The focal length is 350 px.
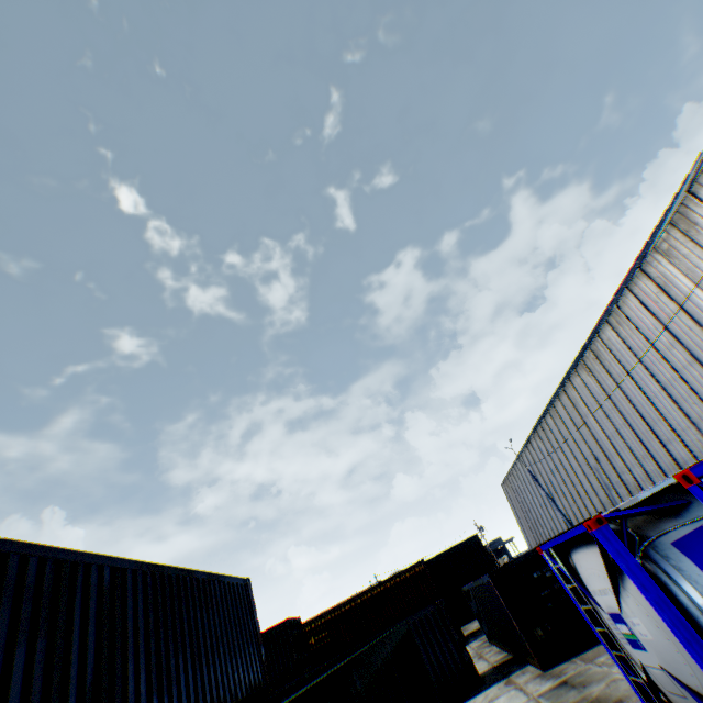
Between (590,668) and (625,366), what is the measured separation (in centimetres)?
1743

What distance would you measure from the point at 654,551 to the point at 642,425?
21407mm

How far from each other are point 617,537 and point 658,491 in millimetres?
1651

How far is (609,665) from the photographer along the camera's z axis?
9.51 metres

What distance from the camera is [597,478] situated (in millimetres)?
27547

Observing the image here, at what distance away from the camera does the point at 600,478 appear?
27.1 meters

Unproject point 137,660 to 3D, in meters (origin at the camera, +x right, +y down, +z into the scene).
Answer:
(-3.71, 5.37, 6.10)

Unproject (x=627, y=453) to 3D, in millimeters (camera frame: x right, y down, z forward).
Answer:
(18347, 6748, 23344)

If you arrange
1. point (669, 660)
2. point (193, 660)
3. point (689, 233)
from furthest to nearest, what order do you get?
1. point (689, 233)
2. point (193, 660)
3. point (669, 660)

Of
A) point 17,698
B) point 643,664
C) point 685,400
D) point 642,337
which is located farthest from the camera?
point 642,337

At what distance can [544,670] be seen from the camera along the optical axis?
11.7 m

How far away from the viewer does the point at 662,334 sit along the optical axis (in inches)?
726

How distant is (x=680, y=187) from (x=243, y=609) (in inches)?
1261

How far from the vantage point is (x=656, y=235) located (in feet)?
65.1

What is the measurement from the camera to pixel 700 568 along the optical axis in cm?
468

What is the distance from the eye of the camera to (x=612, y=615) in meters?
5.66

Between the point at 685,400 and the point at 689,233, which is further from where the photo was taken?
the point at 685,400

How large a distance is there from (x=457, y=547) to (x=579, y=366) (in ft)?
63.2

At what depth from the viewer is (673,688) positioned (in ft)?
16.2

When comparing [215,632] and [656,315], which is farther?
[656,315]

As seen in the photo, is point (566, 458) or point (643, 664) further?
point (566, 458)

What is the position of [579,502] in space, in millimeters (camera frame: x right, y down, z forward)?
(20193, 13381, 31141)

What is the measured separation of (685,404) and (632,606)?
60.7 ft
